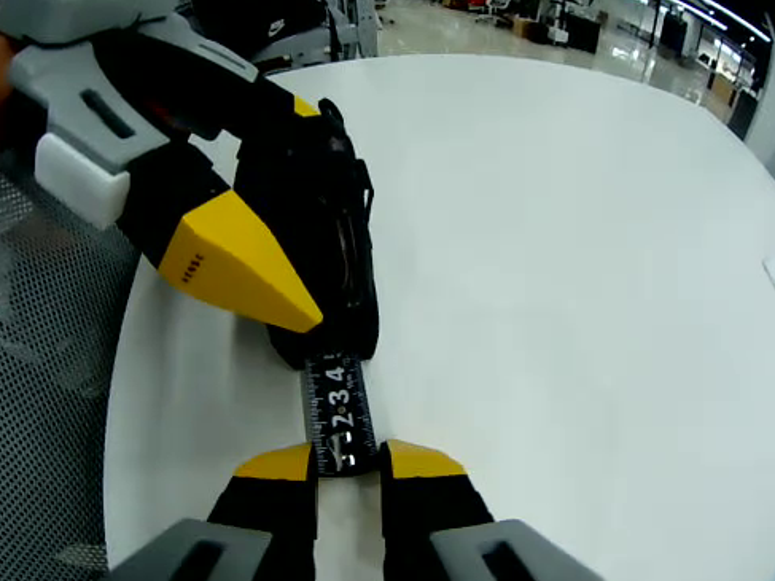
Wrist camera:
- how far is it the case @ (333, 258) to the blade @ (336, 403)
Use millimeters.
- Approximately 53 mm
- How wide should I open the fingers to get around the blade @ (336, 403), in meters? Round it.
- Approximately 0.02 m
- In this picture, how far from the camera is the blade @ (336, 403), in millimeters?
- Approximately 119 mm
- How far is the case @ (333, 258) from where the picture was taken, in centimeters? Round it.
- Approximately 11 cm
